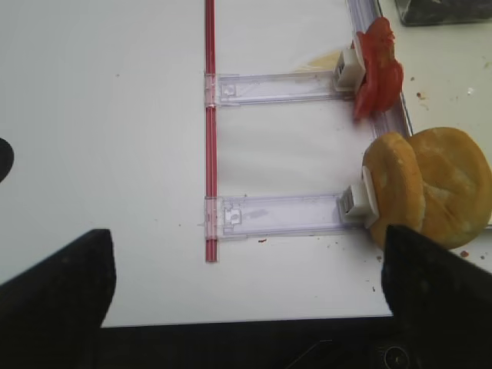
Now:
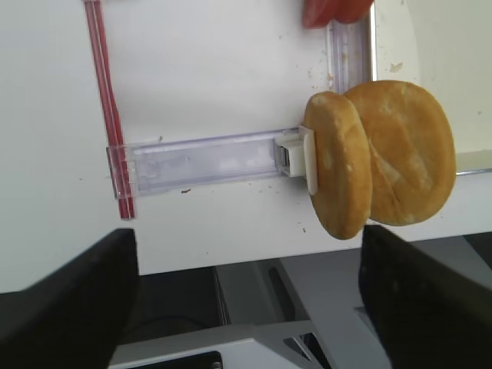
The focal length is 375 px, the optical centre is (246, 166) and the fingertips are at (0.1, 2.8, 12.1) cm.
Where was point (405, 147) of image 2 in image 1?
[446, 167]
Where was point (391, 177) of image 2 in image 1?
[442, 197]
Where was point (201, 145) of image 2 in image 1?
[277, 201]
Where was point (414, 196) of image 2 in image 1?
[464, 203]
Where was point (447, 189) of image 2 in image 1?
[489, 188]
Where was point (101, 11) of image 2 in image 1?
[215, 114]
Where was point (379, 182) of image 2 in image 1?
[433, 205]
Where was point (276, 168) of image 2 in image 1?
[341, 223]
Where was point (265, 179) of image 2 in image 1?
[332, 235]
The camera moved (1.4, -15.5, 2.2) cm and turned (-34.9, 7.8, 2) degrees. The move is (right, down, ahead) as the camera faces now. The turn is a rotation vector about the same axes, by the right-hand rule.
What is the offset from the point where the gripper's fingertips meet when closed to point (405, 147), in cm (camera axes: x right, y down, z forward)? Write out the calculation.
Same point in image 1: (446, 167)
Lens distortion: small
Without the rotation = (446, 167) rotated by (34.9, -7.8, -2) degrees = (413, -93)
Disparity in y = -93 − 147 = -240 px
Pixels from centre = -93 − 166 = -259 px
Depth = (focal length × move down − pixels from centre × move ahead) ÷ disparity = (375 × (-15.5) − (-259) × 2.2) ÷ (-240) = (-5812.5 − (-569.8)) ÷ (-240) = -5242.7 ÷ (-240) = 21.8 cm
Right of the camera = (x − centre x) × depth ÷ focal length = (405 − 246) × 21.8 ÷ 375 = 9.2 cm
Down from the camera = (y − centre y) × depth ÷ focal length = (147 − 166) × 21.8 ÷ 375 = -1.1 cm
Offset = (right, down, depth) − fingertips = (9.2, -1.1, 21.8) − (0.1, 2.8, 12.1) = (9.1, -3.9, 9.7) cm
If I closed now, would that point be between the fingertips? no
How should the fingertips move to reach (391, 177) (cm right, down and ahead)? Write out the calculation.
Same point in image 1: (442, 197)
Lens distortion: small
Without the rotation = (442, 197) rotated by (34.9, -7.8, -2) degrees = (401, -53)
Disparity in y = -53 − 177 = -230 px
Pixels from centre = -53 − 166 = -219 px
Depth = (focal length × move down − pixels from centre × move ahead) ÷ disparity = (375 × (-15.5) − (-219) × 2.2) ÷ (-230) = (-5812.5 − (-481.8)) ÷ (-230) = -5330.7 ÷ (-230) = 23.2 cm
Right of the camera = (x − centre x) × depth ÷ focal length = (391 − 246) × 23.2 ÷ 375 = 9.0 cm
Down from the camera = (y − centre y) × depth ÷ focal length = (177 − 166) × 23.2 ÷ 375 = 0.7 cm
Offset = (right, down, depth) − fingertips = (9.0, 0.7, 23.2) − (0.1, 2.8, 12.1) = (8.9, -2.1, 11.1) cm
If I closed now, would that point be between the fingertips? no
